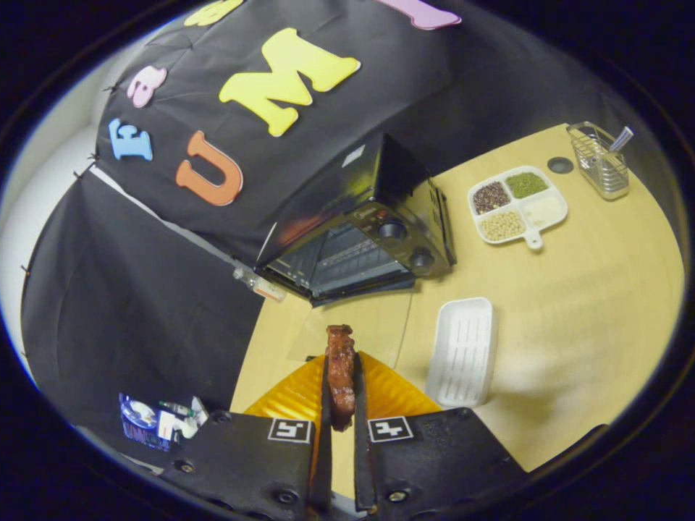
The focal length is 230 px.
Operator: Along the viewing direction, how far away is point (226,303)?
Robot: Approximately 40.5 inches.
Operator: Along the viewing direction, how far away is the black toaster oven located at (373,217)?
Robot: Approximately 10.9 inches.
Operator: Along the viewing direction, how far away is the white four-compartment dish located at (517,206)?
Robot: Approximately 11.6 inches.
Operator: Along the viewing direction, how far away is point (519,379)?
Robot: Approximately 6.9 inches.
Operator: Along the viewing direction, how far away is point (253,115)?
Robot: Approximately 19.8 inches.
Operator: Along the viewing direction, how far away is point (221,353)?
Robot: Approximately 36.2 inches.
